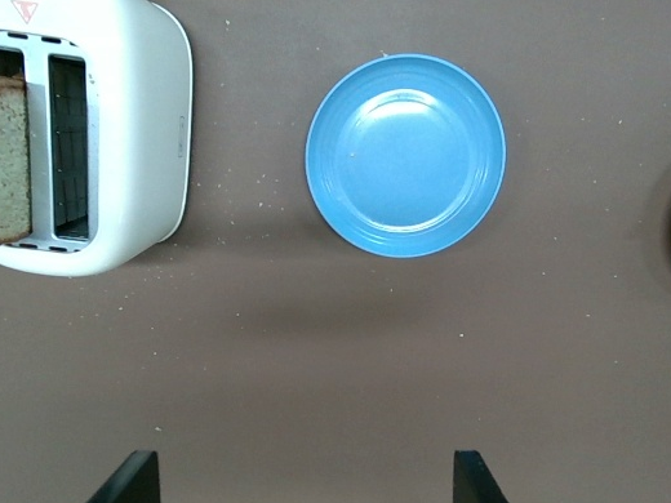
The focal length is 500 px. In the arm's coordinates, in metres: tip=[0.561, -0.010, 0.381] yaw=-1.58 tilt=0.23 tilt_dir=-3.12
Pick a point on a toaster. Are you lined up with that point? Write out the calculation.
Toaster: at (116, 127)
Spot straight below the gripper: (326, 222)
Error right in the picture: about -0.144 m
Error up in the picture: about 0.101 m
Picture right, in the arm's axes = (cos(yaw), sin(yaw)) = (cos(-1.58), sin(-1.58)) = (-0.009, -1.000)
Picture up, in the arm's axes = (-sin(yaw), cos(yaw)) = (1.000, -0.009)
Move = error right * picture right + error up * picture up = -0.144 * (-0.009, -1.000) + 0.101 * (1.000, -0.009) = (0.102, 0.143) m
New position = tip + move = (0.561, -0.010) + (0.102, 0.143) = (0.663, 0.133) m
Length of the move = sqrt(0.102^2 + 0.143^2) = 0.176 m
Lined up (within 0.02 m)? 0.176 >= 0.02, so no
